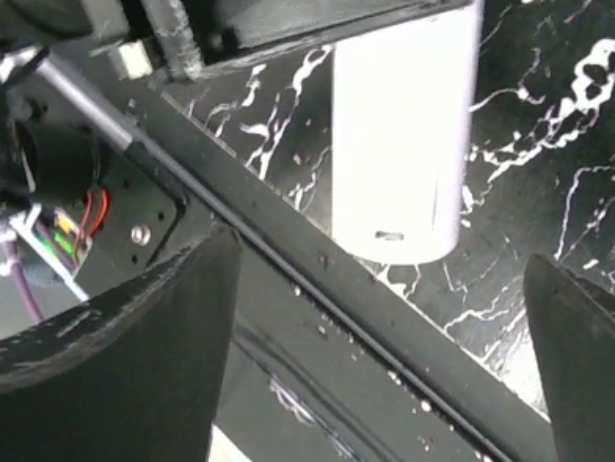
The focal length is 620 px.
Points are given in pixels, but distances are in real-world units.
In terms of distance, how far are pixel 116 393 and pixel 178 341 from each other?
1.08 inches

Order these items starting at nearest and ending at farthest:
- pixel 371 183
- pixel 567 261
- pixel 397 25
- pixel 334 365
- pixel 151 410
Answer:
1. pixel 151 410
2. pixel 397 25
3. pixel 371 183
4. pixel 567 261
5. pixel 334 365

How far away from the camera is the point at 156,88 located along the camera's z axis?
0.475 metres

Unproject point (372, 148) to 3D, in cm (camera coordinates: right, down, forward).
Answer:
(2.1, -2.6, 19.6)

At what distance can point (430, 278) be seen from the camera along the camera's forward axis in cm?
38.8

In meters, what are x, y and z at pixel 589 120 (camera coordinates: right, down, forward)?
(0.165, -0.065, 0.340)

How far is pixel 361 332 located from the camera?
0.414 meters

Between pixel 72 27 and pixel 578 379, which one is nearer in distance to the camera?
pixel 578 379

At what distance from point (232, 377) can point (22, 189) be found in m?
0.186

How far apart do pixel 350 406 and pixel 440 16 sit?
0.302 m

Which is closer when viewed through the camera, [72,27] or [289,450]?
[72,27]

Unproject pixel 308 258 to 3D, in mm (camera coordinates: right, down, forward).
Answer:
(1, 18, 429)

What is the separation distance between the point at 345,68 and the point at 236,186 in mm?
271

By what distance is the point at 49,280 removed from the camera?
20.75 inches

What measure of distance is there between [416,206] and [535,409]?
0.740ft

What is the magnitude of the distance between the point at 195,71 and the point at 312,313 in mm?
272

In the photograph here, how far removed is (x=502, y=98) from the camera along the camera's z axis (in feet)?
1.185

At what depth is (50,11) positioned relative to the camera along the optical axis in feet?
0.647

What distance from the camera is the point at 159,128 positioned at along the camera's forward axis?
48.0 centimetres

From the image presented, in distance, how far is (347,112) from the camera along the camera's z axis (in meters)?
0.196

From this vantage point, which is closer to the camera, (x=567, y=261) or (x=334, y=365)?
(x=567, y=261)

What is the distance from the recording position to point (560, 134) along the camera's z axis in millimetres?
347

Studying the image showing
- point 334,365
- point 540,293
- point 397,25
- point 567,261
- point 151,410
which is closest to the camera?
point 151,410
